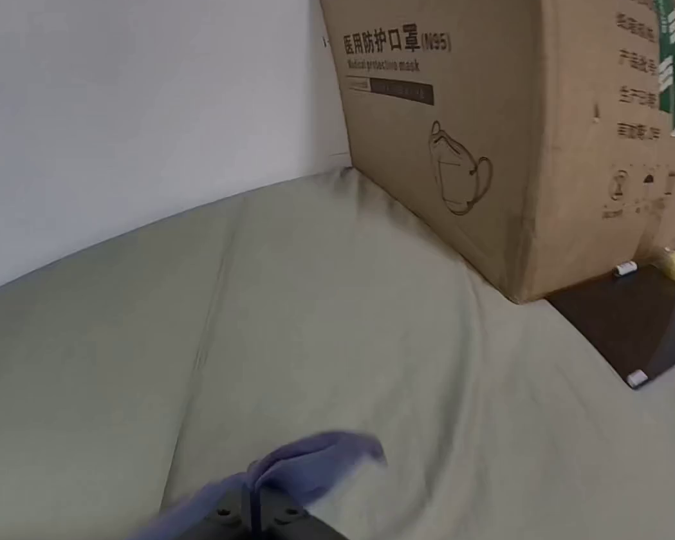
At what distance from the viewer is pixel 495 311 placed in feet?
1.328

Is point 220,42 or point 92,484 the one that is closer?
point 92,484

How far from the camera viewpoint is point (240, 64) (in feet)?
2.318

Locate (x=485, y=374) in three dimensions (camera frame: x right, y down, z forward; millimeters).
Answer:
(146, 93, 330)

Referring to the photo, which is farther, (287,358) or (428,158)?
(428,158)

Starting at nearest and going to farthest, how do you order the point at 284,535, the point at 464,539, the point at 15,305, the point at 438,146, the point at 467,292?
the point at 284,535
the point at 464,539
the point at 467,292
the point at 438,146
the point at 15,305

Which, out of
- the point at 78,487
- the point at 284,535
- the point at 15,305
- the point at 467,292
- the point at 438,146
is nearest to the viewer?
the point at 284,535

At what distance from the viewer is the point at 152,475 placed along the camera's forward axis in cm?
25.3

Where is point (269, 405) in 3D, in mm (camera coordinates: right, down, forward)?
(-61, 125, 317)

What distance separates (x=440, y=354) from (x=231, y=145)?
65.7 cm

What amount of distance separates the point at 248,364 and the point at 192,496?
6.09 inches

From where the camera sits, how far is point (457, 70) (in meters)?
0.399

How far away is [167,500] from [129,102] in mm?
763

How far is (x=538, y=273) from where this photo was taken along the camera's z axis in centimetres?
40.1

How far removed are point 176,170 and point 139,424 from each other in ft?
2.053

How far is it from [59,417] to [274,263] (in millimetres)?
361

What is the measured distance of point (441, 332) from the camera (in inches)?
15.07

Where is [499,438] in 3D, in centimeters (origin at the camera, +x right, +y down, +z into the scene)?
(14.3, 13.1, 27.1)

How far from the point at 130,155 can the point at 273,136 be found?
325mm

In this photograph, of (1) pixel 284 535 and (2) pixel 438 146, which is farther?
(2) pixel 438 146

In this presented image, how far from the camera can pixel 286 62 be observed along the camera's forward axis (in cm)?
73.8

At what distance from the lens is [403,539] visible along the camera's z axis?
20.9 centimetres

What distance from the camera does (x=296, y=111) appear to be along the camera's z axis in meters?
0.800
